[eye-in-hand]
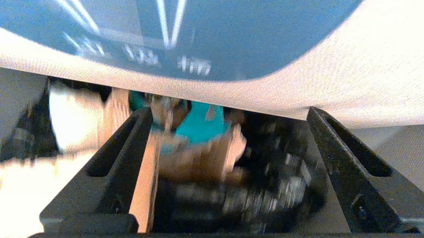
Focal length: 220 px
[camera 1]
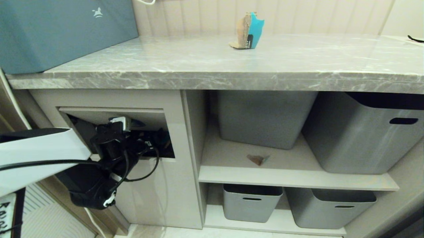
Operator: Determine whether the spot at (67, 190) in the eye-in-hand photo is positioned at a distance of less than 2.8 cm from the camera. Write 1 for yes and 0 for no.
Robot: 0
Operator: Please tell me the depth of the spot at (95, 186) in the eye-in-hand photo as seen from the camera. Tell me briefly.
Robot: It's roughly 7.2 cm from the lens.
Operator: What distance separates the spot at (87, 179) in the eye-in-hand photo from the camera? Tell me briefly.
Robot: Close to 7.5 cm.
